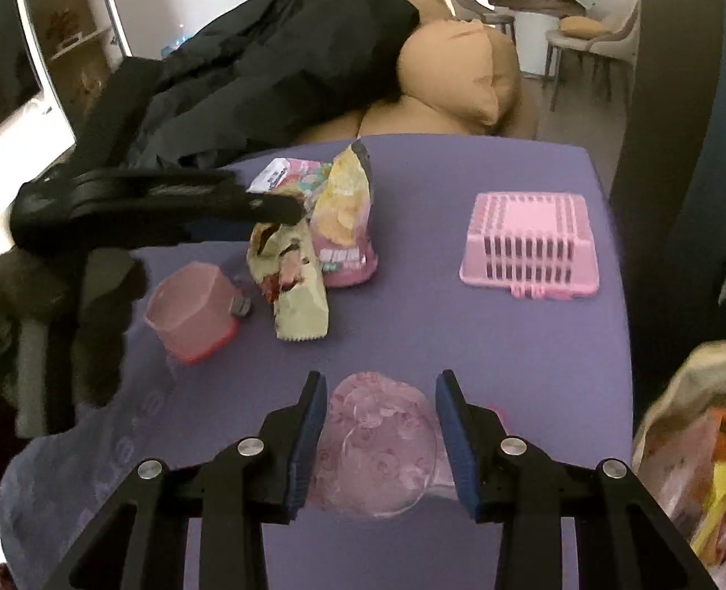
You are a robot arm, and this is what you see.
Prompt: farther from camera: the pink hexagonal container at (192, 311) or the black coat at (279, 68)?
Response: black coat

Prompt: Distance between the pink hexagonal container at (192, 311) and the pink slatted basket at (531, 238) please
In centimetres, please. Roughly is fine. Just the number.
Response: 20

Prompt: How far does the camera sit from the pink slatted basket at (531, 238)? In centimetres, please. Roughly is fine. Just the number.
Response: 16

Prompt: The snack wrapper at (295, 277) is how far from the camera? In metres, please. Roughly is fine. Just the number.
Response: 0.20

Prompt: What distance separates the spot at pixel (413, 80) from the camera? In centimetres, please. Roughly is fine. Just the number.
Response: 46

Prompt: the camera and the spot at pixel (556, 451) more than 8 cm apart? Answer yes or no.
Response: yes

